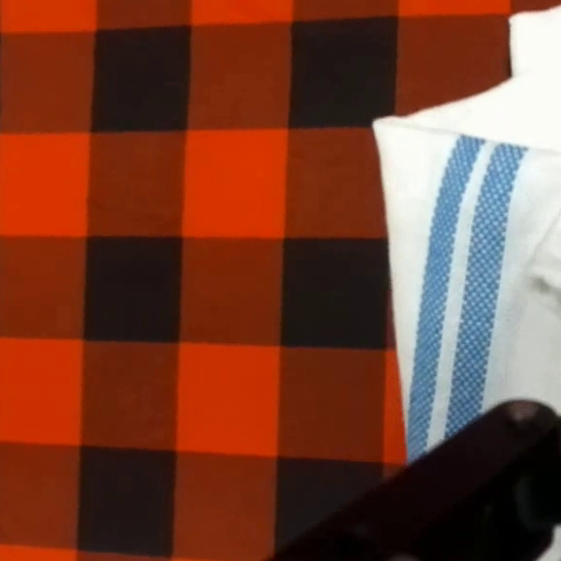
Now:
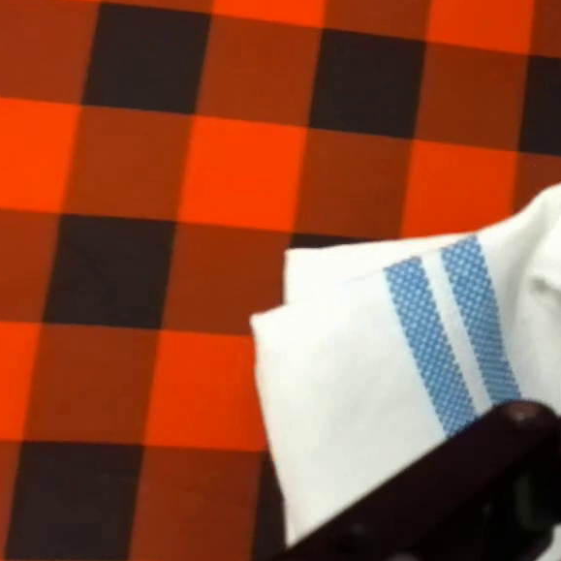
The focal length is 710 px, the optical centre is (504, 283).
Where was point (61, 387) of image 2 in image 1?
[313, 187]
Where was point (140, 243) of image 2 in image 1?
[367, 43]
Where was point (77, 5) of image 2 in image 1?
out of view
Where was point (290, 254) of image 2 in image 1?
[512, 23]
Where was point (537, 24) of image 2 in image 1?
out of view
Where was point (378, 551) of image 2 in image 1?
on the gripper
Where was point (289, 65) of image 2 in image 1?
out of view
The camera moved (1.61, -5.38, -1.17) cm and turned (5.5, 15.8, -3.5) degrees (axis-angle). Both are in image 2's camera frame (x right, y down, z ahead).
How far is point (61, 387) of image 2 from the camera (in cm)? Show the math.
Match in image 1: (313, 187)
Lens distortion: small
Corrected for the turn = (313, 187) rotated by (-5.5, -15.8, 3.5) degrees = (88, 229)
Disparity in y = 229 - 387 = -158 px
Pixels from centre = 229 - 283 = -54 px
Depth = (focal length × move down - pixels from centre × move ahead) / disparity = (710 × (-5.38) - (-54) × (-1.17)) / (-158) = (-3819.8 - 63.18) / (-158) = -3882.98 / (-158) = 24.6 cm
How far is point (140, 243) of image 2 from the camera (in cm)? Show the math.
Match in image 1: (367, 43)
Lens distortion: small
Corrected for the turn = (367, 43) rotated by (-5.5, -15.8, 3.5) degrees = (169, 84)
Disparity in y = 84 - 243 = -159 px
Pixels from centre = 84 - 283 = -199 px
Depth = (focal length × move down - pixels from centre × move ahead) / disparity = (710 × (-5.38) - (-199) × (-1.17)) / (-159) = (-3819.8 - 232.83) / (-159) = -4052.63 / (-159) = 25.5 cm
